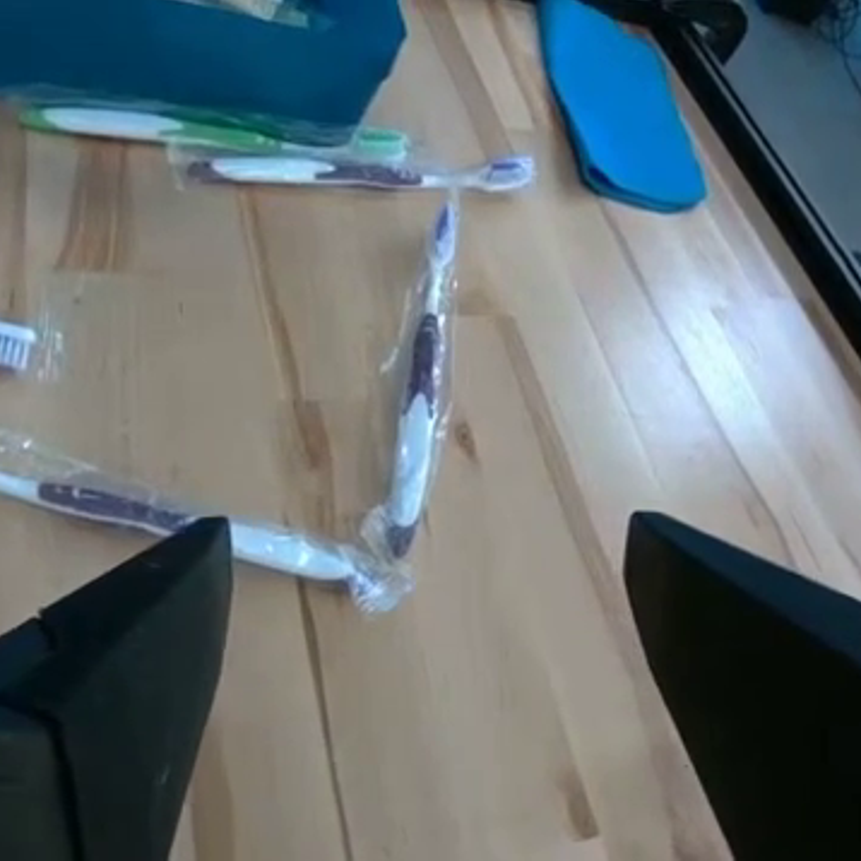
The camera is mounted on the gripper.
How far left or right should I steer the arm to line up with the toothbrush at (x=503, y=176)? [inches] Round it.
Close to 2 inches to the right.
Is the toothbrush at (x=503, y=176) beyond where the jaws end up after a 22 inches advance along their pointing direction?
No
Tell me whether the hand should shift up or down, as the wrist camera sees it, to point at the toothbrush at (x=503, y=176).
It's up.
